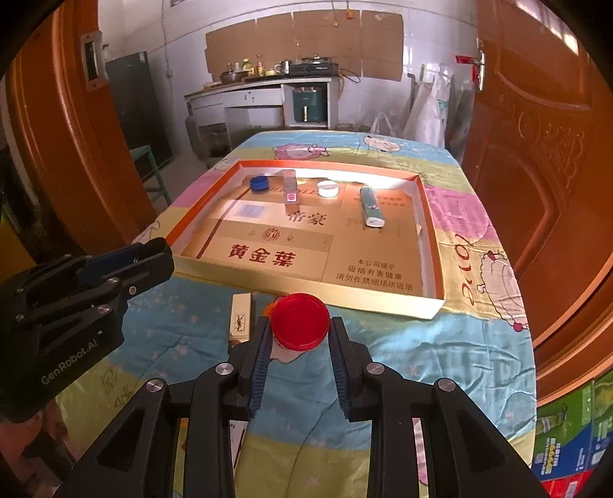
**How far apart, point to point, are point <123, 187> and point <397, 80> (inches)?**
approximately 81.0 inches

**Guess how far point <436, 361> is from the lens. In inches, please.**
approximately 6.5 inches

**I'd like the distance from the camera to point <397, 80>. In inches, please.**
approximately 54.7 inches

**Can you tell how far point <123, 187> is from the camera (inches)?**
approximately 10.4 inches

